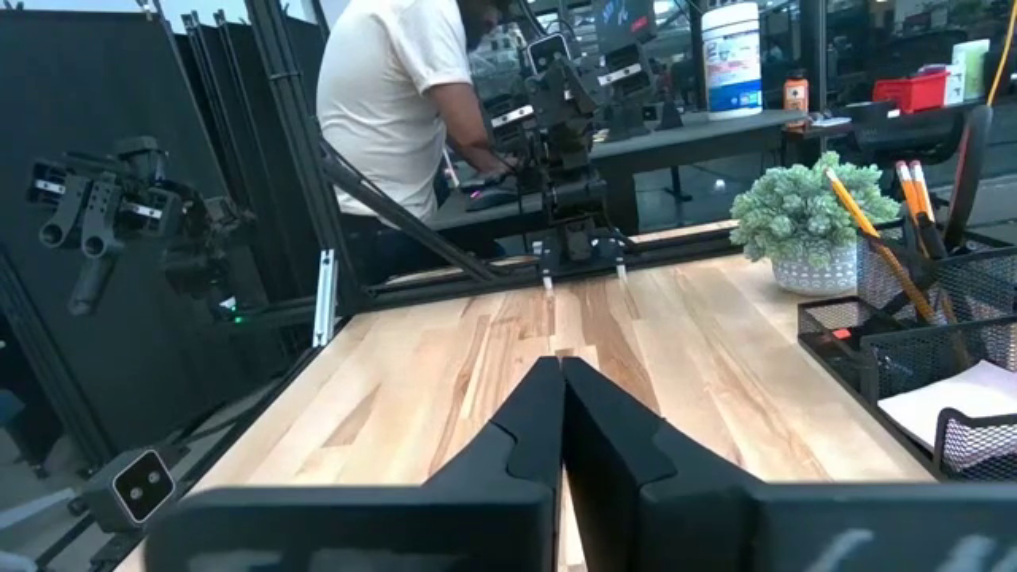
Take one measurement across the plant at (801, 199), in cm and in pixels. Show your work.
Physical span ≈ 10.0 cm
Endpoints: (779, 168), (836, 248)
Span in the image = √((836 − 779)² + (248 − 168)²) = 98 px
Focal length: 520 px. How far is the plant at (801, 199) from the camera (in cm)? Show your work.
Depth = focal length × physical span / span in the image = 520 × 10.0 / 98 = 53.1 cm
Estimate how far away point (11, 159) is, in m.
1.673
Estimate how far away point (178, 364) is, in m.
2.138
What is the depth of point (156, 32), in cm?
217.3
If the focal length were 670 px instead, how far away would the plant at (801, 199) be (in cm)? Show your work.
Depth = focal length × physical span / span in the image = 670 × 10.0 / 98 = 68.4 cm
